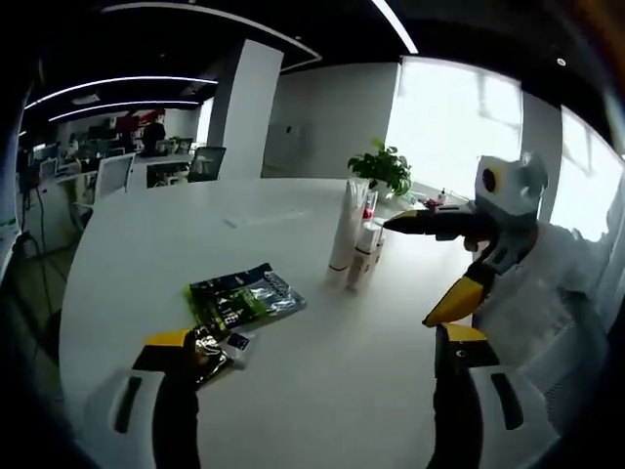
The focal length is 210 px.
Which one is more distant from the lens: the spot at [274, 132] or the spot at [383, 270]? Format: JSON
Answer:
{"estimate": "spot at [274, 132]"}
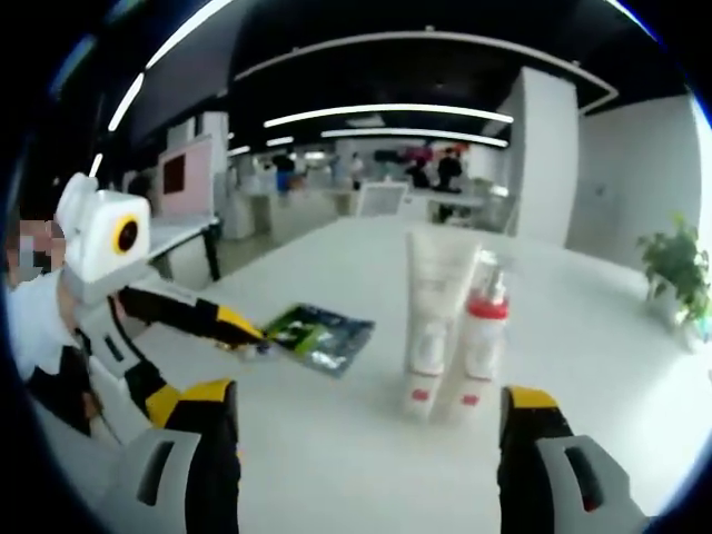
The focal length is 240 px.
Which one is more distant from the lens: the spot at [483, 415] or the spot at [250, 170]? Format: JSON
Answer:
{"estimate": "spot at [250, 170]"}
